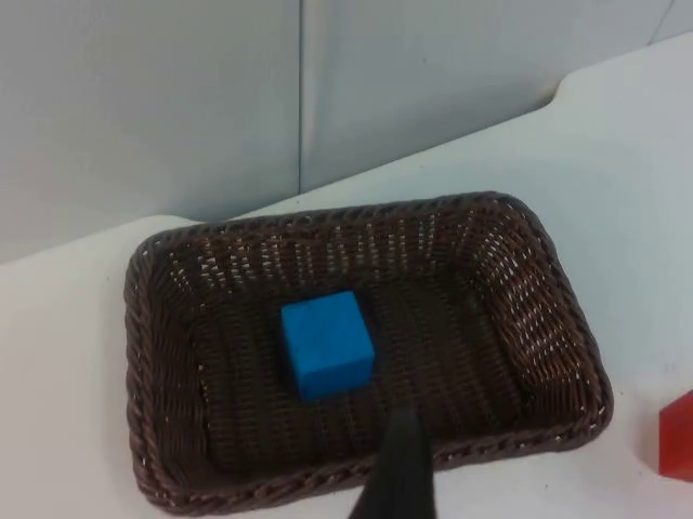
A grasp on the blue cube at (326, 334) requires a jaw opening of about 5.3 cm.
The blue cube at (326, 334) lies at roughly 42.5 cm from the camera.
